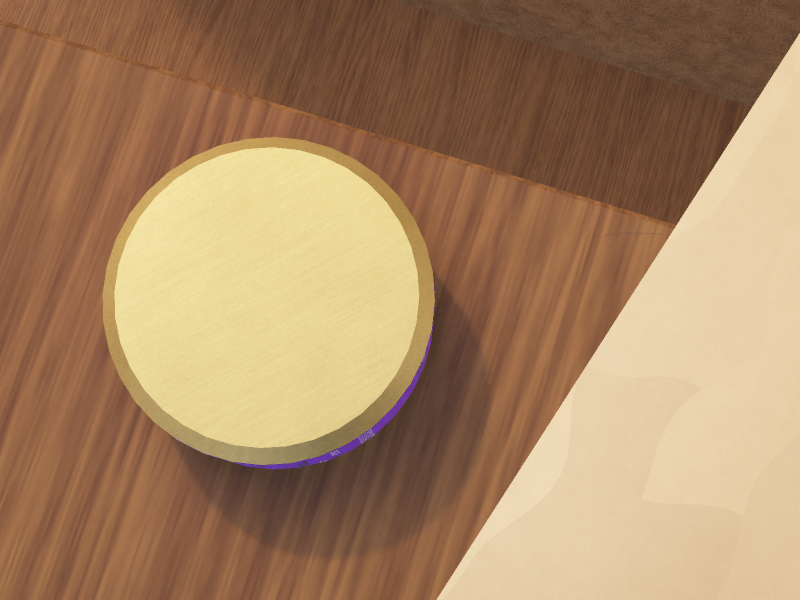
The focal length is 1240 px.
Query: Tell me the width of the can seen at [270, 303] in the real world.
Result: 8.4 cm
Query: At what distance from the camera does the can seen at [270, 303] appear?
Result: 31.2 cm
